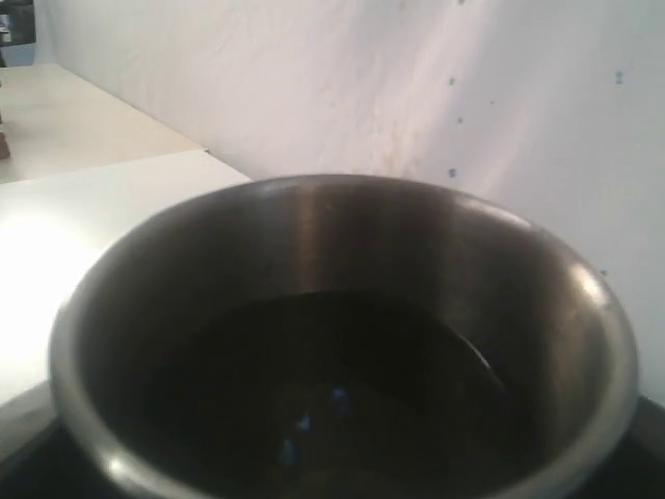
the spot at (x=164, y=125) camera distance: 150.9 cm.
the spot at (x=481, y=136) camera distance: 56.8 cm.
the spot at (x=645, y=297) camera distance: 47.6 cm.
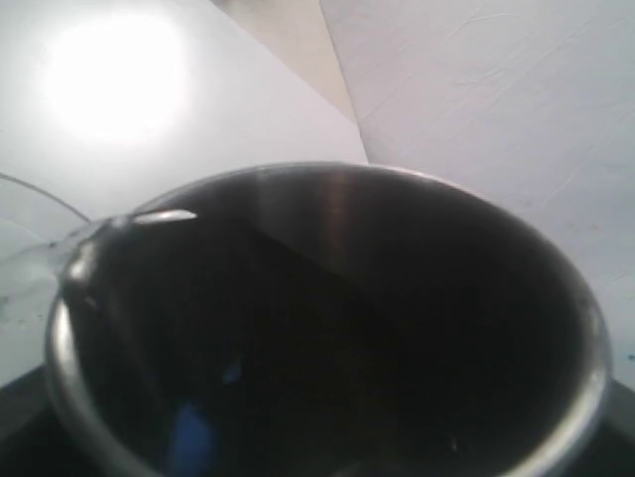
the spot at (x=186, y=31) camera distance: 80.1 cm.
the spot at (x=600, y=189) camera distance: 65.8 cm.
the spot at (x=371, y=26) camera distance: 156.9 cm.
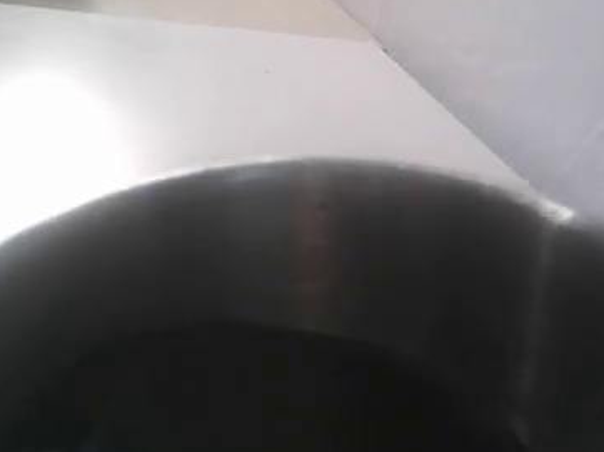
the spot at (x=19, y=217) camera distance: 57.8 cm.
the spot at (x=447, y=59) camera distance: 102.0 cm.
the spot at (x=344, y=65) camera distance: 108.4 cm.
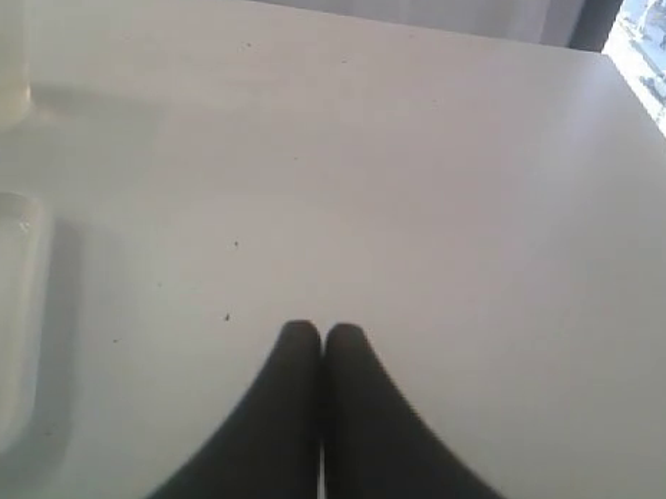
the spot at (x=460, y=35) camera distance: 71.9 cm.
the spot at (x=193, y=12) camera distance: 67.2 cm.
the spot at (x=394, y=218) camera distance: 44.2 cm.
